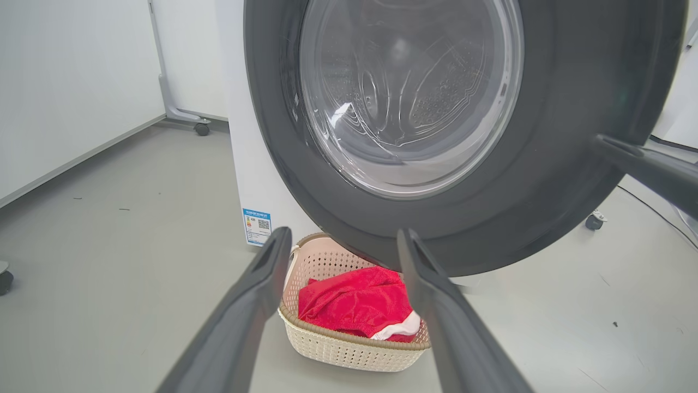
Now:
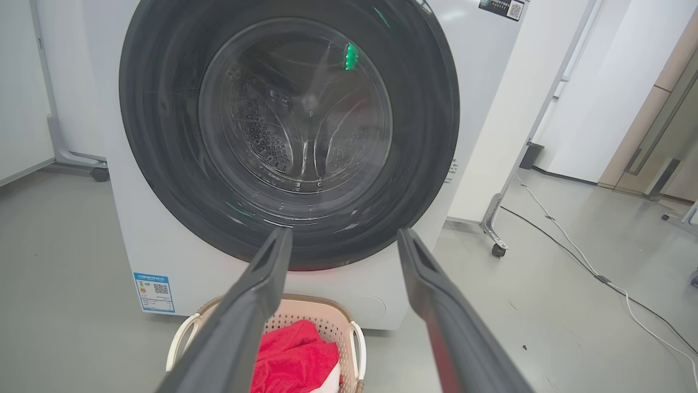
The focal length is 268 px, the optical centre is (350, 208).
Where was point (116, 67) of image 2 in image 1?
[238, 15]
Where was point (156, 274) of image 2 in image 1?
[261, 211]
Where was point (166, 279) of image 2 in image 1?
[268, 216]
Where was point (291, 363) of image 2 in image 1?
[376, 298]
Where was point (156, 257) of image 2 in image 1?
[261, 197]
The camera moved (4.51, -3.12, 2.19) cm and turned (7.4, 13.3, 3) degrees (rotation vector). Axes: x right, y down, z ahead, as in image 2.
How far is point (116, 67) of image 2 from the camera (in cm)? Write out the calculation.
Same point in image 1: (238, 15)
Lens distortion: too large to triangulate
Estimated depth ≈ 31.8 cm
